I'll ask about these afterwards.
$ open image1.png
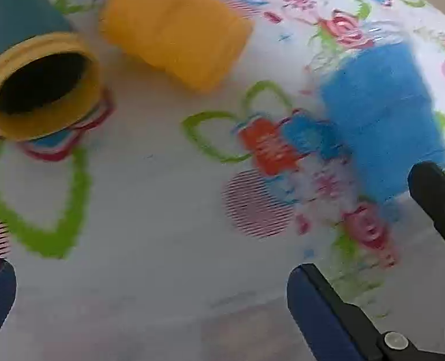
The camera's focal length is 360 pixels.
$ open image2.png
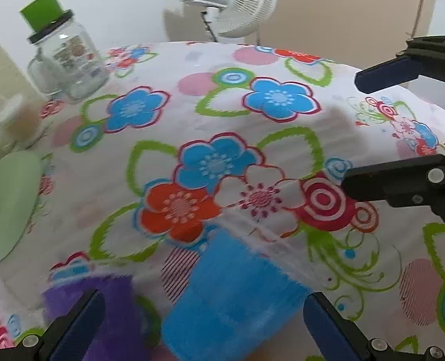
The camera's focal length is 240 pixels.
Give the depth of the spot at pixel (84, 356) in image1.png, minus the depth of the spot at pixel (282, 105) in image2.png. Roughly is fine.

-118 mm.

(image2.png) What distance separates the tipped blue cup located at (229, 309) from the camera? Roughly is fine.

105 mm.

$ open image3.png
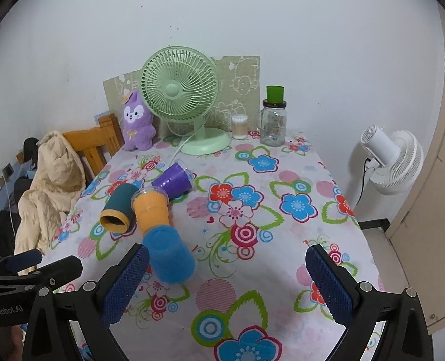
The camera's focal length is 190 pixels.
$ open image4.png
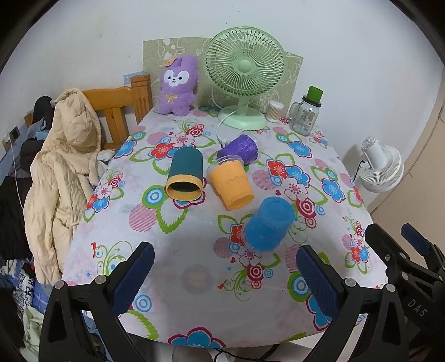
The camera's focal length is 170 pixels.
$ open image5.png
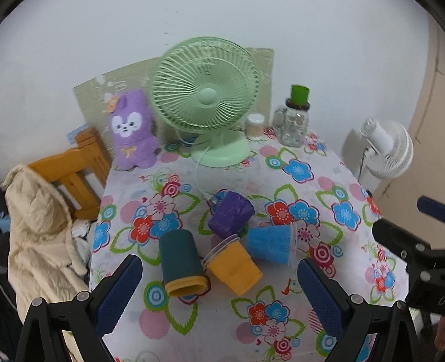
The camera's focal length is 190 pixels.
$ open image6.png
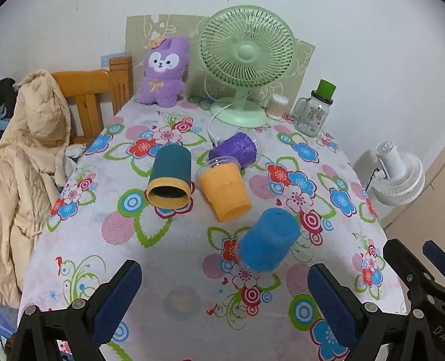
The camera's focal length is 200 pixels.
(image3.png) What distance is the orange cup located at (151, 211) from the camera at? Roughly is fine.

310 mm.

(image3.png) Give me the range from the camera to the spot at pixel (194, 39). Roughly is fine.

501 mm.

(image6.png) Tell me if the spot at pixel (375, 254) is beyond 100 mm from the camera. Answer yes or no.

Yes.

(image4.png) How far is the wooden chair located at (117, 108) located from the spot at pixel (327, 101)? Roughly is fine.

911 mm.

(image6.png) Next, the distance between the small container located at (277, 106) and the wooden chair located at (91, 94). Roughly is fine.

640 mm.

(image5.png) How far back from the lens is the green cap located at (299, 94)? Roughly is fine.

449 mm.

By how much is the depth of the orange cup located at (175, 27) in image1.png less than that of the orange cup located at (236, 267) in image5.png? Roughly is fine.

81 mm.

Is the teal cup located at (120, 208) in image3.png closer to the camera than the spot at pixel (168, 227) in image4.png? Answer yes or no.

No.

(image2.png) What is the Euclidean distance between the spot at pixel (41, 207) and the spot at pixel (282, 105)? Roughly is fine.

296 mm.

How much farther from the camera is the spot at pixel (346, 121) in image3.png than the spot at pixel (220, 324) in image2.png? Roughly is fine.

534 mm.

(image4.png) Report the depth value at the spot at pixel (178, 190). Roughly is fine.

330 mm.

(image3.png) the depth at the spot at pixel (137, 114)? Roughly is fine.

585 mm.

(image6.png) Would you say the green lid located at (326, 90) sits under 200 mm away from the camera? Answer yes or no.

No.

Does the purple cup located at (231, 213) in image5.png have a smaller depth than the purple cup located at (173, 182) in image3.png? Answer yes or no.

Yes.

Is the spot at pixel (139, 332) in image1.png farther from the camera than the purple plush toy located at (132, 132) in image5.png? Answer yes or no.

No.

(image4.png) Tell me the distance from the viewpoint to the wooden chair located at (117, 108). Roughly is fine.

559 mm.

